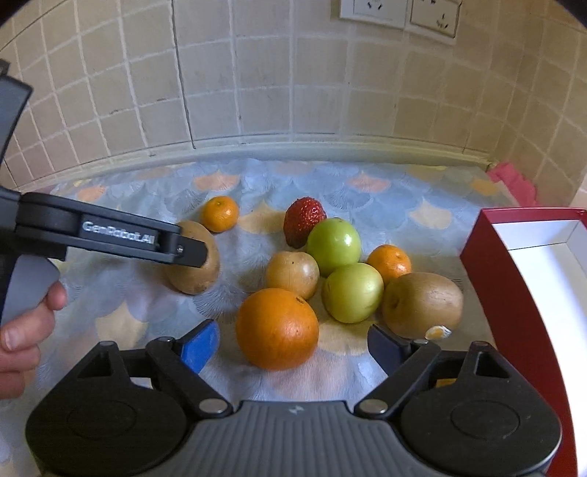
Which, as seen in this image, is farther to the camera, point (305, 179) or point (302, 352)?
point (305, 179)

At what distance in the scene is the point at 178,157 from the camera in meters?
0.361

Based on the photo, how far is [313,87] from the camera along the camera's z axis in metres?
0.313

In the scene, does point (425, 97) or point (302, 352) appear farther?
point (425, 97)

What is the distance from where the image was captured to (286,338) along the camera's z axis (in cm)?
16.4

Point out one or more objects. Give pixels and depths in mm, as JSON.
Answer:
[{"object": "red box", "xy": [514, 279], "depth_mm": 166}, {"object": "large orange", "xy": [277, 327], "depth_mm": 165}, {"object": "kiwi", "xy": [194, 279], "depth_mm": 209}]

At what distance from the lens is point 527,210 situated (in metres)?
0.210

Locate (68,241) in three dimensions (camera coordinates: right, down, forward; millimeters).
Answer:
(-98, -9, 88)

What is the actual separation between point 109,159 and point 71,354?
32.6cm

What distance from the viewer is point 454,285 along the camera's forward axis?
7.24 inches

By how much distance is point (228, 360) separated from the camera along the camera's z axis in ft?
0.625

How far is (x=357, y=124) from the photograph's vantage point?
35.8 cm

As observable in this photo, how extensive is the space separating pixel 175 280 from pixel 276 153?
243mm

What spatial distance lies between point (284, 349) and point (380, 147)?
33.6 centimetres

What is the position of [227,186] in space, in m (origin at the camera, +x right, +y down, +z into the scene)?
(-0.082, -0.090, 0.317)

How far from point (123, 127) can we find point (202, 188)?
0.605 feet

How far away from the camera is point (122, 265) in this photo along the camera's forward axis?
9.55 inches

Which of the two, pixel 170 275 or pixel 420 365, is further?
pixel 170 275
